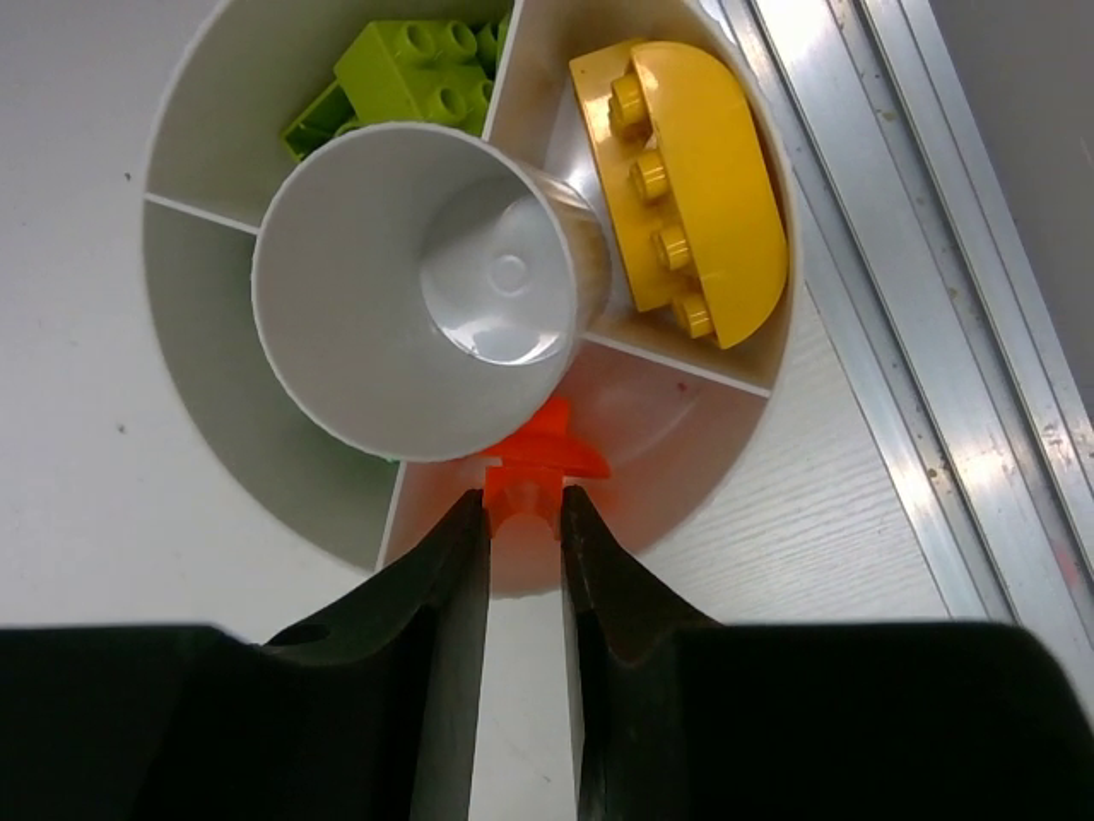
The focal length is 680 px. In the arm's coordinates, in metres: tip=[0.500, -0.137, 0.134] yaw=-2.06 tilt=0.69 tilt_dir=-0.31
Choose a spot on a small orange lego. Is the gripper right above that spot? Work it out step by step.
Small orange lego: pixel (542, 455)
Spot straight below the gripper: (526, 502)
Gap right in the image ≈ 0.002 m
Gap up in the image ≈ 0.007 m
Image right, in the arm's axes = (cos(yaw), sin(yaw)) = (cos(-2.06), sin(-2.06)) = (-0.470, -0.883)
Image up, in the arm's axes = (-sin(yaw), cos(yaw)) = (0.883, -0.470)
Move = gap right × image right + gap up × image up = 0.002 × (-0.470, -0.883) + 0.007 × (0.883, -0.470) = (0.005, -0.005) m
Target = tip + move = (0.500, -0.137) + (0.005, -0.005) = (0.505, -0.142) m
Length of the move = √(0.005² + (-0.005)²) = 0.007 m
Lined up (within 0.02 m)? 0.007 < 0.02, so yes
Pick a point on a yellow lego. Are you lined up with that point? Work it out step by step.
Yellow lego: pixel (693, 190)
Spot straight below the gripper: (526, 502)
Gap right in the image ≈ 0.035 m
Gap up in the image ≈ 0.065 m
Image right, in the arm's axes = (cos(yaw), sin(yaw)) = (cos(-2.06), sin(-2.06)) = (-0.470, -0.883)
Image up, in the arm's axes = (-sin(yaw), cos(yaw)) = (0.883, -0.470)
Move = gap right × image right + gap up × image up = 0.035 × (-0.470, -0.883) + 0.065 × (0.883, -0.470) = (0.041, -0.061) m
Target = tip + move = (0.500, -0.137) + (0.041, -0.061) = (0.541, -0.198) m
Length of the move = √(0.041² + (-0.061)²) = 0.073 m
Lined up (within 0.02 m)? 0.073 ≥ 0.02, so no
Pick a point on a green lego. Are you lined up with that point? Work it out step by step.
Green lego: pixel (419, 70)
Spot straight below the gripper: (526, 502)
Gap right in the image ≈ -0.030 m
Gap up in the image ≈ 0.099 m
Image right, in the arm's axes = (cos(yaw), sin(yaw)) = (cos(-2.06), sin(-2.06)) = (-0.470, -0.883)
Image up, in the arm's axes = (-sin(yaw), cos(yaw)) = (0.883, -0.470)
Move = gap right × image right + gap up × image up = -0.030 × (-0.470, -0.883) + 0.099 × (0.883, -0.470) = (0.102, -0.020) m
Target = tip + move = (0.500, -0.137) + (0.102, -0.020) = (0.602, -0.157) m
Length of the move = √(0.102² + (-0.020)²) = 0.104 m
Lined up (within 0.02 m)? 0.104 ≥ 0.02, so no
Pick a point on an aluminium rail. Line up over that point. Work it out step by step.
Aluminium rail: pixel (923, 342)
Spot straight below the gripper: (526, 502)
Gap right in the image ≈ 0.123 m
Gap up in the image ≈ 0.024 m
Image right, in the arm's axes = (cos(yaw), sin(yaw)) = (cos(-2.06), sin(-2.06)) = (-0.470, -0.883)
Image up, in the arm's axes = (-sin(yaw), cos(yaw)) = (0.883, -0.470)
Move = gap right × image right + gap up × image up = 0.123 × (-0.470, -0.883) + 0.024 × (0.883, -0.470) = (-0.037, -0.120) m
Target = tip + move = (0.500, -0.137) + (-0.037, -0.120) = (0.463, -0.257) m
Length of the move = √((-0.037)² + (-0.120)²) = 0.126 m
Already lined up (within 0.02 m)? 0.126 ≥ 0.02, so no
